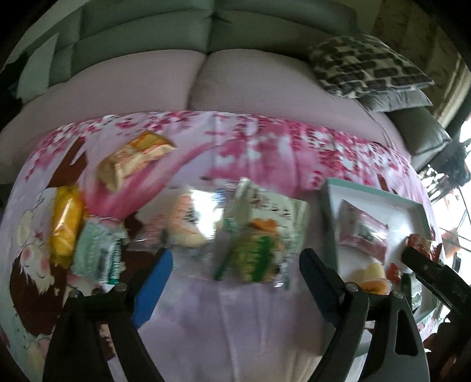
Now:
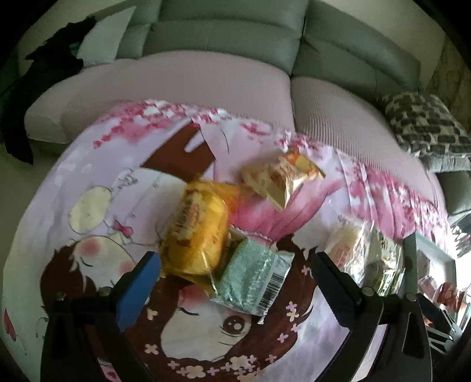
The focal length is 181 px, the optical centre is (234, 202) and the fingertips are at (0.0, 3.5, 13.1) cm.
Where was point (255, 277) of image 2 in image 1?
[89, 252]
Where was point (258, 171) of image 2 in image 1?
[104, 163]
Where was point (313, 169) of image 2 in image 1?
[154, 145]
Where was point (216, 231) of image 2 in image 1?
[62, 222]
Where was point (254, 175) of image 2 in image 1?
[102, 168]
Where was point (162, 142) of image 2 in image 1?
[59, 162]
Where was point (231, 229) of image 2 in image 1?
[84, 218]
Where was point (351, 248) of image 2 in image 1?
[168, 216]
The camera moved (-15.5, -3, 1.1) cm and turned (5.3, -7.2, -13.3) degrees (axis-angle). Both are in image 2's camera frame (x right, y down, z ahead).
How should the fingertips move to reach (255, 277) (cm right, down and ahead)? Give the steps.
Same point in image 1: (89, 252)
Lens distortion: too large to triangulate
Depth by eye ≈ 13.9 cm
Right of the camera ≈ 1.7 cm
Down from the camera ≈ 6.1 cm
From the fingertips = (right, down, depth) - fingertips = (1.7, 6.1, 13.9) - (0.0, 3.5, 13.1) = (1.7, 2.6, 0.8) cm
Between the fingers? no
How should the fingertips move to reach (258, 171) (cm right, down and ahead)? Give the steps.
Same point in image 1: (104, 163)
Lens distortion: too large to triangulate
Depth by eye ≈ 19.6 cm
Right of the camera = (x - centre x) * depth / focal length = (258 - 234) * 19.6 / 181 = 2.6 cm
Down from the camera = (y - centre y) * depth / focal length = (171 - 202) * 19.6 / 181 = -3.4 cm
From the fingertips = (right, down, depth) - fingertips = (2.6, -3.4, 19.6) - (0.0, 3.5, 13.1) = (2.6, -6.9, 6.5) cm
Between the fingers? no
